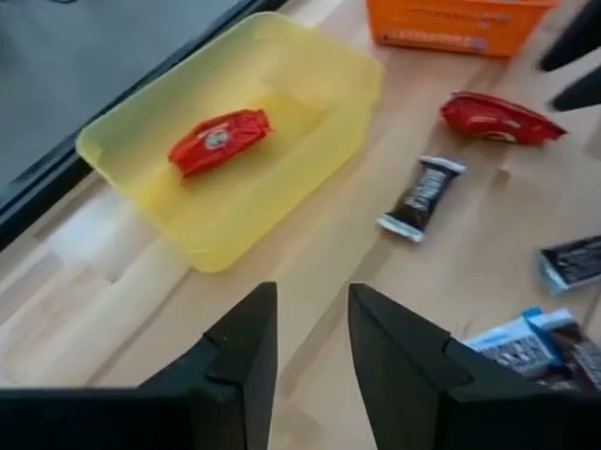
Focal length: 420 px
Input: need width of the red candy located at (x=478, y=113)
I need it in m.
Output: 0.029
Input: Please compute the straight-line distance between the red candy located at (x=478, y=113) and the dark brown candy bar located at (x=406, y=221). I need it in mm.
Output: 106
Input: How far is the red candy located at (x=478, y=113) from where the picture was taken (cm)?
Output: 31.3
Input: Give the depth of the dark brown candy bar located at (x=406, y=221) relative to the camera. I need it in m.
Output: 0.286
